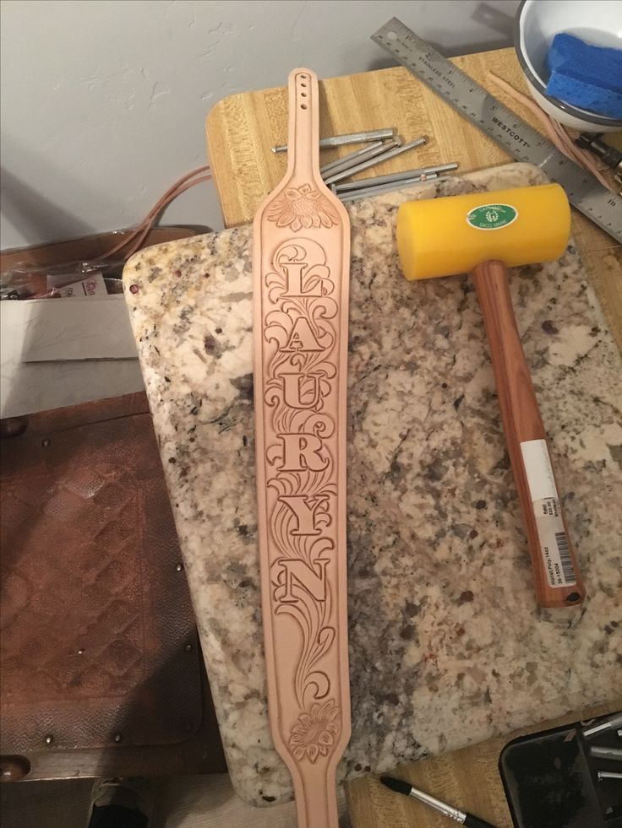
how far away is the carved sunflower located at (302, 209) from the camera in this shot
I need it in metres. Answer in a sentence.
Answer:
It's 0.546 meters away.
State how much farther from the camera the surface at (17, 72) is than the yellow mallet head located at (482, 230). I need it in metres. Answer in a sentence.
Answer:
My estimate is 0.103 meters.
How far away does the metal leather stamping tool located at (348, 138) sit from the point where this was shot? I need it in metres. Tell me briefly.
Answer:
0.573 meters from the camera.
